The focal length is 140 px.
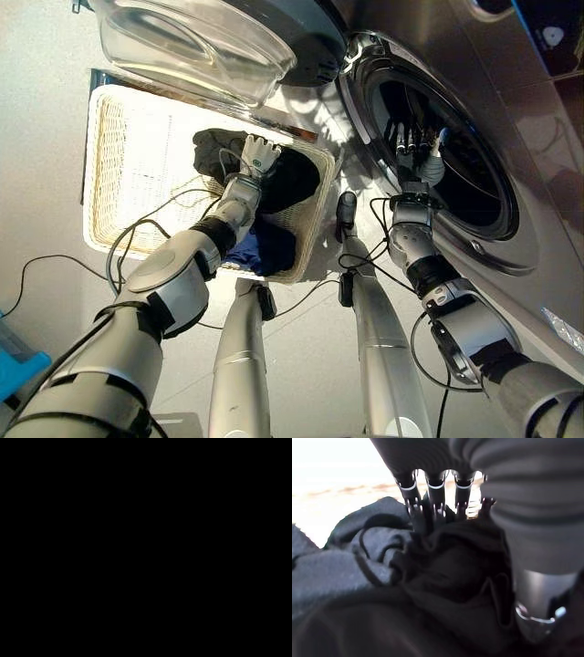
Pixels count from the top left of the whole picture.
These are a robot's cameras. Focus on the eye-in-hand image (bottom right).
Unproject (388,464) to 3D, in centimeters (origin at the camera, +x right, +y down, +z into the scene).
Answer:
(-2.9, -5.0, 8.0)

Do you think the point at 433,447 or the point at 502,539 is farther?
the point at 502,539

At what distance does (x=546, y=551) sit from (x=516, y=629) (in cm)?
6.7

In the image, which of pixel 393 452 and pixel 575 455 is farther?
pixel 393 452

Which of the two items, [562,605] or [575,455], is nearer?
[575,455]

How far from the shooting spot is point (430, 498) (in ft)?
0.416

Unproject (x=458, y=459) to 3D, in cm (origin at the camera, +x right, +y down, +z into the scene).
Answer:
(0.8, -4.6, 6.9)

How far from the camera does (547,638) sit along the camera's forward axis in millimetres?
107

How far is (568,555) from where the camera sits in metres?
0.065

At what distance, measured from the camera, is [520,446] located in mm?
43

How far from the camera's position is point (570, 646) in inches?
4.40

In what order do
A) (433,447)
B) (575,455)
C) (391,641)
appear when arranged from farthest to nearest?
(391,641) → (433,447) → (575,455)

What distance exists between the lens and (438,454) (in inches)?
2.71

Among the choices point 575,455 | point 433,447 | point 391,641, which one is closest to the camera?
point 575,455

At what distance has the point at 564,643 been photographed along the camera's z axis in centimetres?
11.0

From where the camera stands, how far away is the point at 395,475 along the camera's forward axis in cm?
9.4

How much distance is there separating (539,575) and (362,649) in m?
0.120

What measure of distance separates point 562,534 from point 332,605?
15.6 centimetres

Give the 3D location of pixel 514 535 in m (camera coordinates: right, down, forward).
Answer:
(0.034, -0.009, 0.066)

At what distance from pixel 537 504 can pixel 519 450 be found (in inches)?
0.77

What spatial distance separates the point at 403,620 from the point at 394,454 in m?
0.102

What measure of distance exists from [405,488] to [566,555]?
0.357 feet

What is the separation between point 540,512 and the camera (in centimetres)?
5.4
